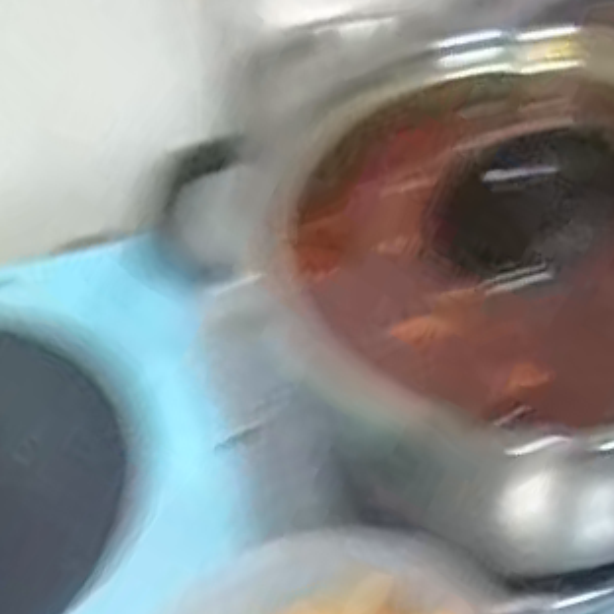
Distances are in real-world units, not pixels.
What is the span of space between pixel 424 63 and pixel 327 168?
0.08 metres

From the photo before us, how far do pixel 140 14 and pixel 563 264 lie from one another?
340 mm

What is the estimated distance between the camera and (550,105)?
1.993ft

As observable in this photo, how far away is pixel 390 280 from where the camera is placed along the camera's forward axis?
55.2 centimetres

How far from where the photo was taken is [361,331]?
54.4 centimetres

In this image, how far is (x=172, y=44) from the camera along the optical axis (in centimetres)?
72.3

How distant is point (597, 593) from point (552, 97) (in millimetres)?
255

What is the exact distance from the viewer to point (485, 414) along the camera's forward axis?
52.8cm

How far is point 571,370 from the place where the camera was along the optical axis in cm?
51.2

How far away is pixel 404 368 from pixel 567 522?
107 mm

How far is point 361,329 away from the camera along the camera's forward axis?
54.4cm

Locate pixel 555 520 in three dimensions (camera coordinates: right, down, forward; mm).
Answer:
(118, 101, 537)

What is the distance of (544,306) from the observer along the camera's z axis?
50.1 centimetres

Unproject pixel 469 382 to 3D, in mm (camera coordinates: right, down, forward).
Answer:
(74, 35, 525)

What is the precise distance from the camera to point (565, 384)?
0.51m

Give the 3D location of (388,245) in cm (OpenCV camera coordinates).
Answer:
(4.0, -3.0, 56.3)
